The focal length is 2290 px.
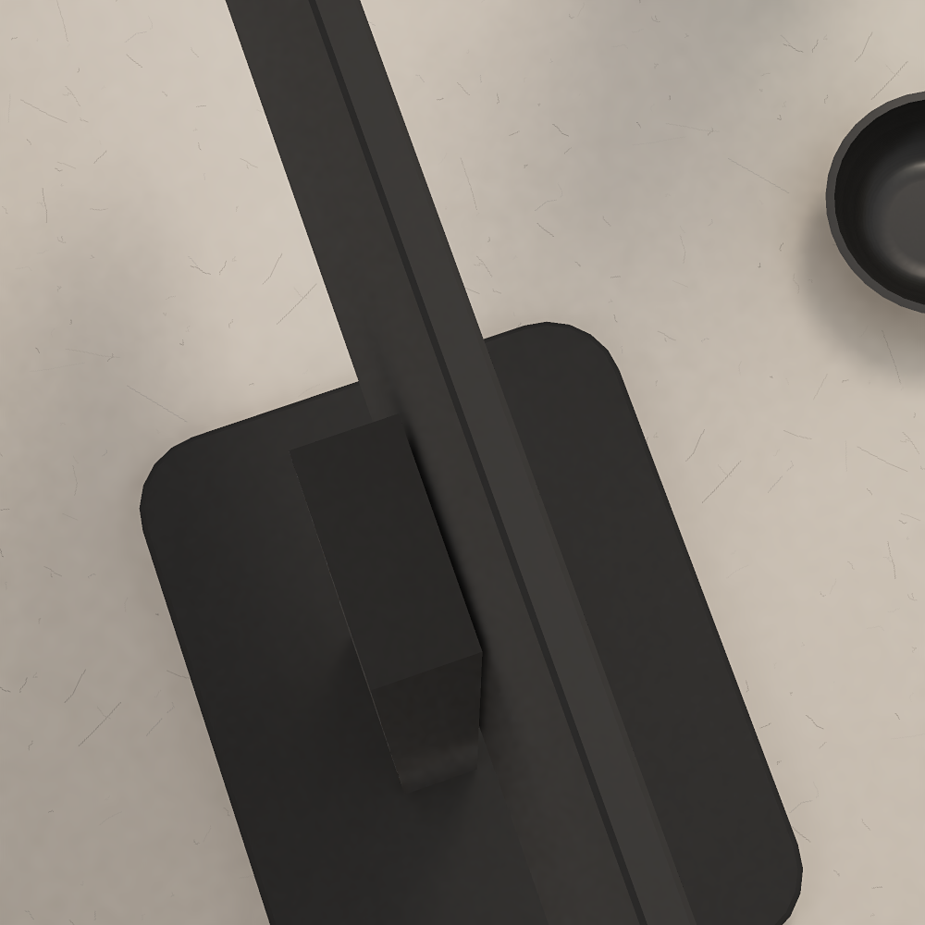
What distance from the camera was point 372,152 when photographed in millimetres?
368

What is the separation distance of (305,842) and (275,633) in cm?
6.9

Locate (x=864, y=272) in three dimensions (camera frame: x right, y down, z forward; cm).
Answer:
(13.5, -6.4, 77.1)

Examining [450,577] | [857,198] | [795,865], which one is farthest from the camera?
[857,198]

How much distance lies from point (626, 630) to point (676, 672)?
0.84 inches

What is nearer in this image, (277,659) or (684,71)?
(277,659)

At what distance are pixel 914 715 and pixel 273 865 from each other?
0.217 m

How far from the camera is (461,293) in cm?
36.2

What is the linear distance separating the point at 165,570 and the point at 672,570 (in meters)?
0.169

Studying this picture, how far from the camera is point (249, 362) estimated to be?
78.9 cm

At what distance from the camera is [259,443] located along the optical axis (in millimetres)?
773

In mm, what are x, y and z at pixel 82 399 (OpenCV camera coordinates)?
(-130, -22, 786)

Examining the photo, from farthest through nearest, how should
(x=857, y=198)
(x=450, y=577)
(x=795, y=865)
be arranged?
(x=857, y=198) > (x=795, y=865) > (x=450, y=577)

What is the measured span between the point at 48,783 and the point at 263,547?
0.105 m

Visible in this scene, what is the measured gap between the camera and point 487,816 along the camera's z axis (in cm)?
74.5

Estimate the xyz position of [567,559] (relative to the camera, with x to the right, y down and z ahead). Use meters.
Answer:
(0.035, 0.032, 0.764)

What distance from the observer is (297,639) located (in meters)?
0.758

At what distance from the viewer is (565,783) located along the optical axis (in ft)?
1.297

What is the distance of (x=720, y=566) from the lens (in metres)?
0.773

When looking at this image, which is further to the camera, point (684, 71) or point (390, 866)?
point (684, 71)

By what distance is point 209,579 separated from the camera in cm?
76.2

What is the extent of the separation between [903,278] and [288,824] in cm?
28.0
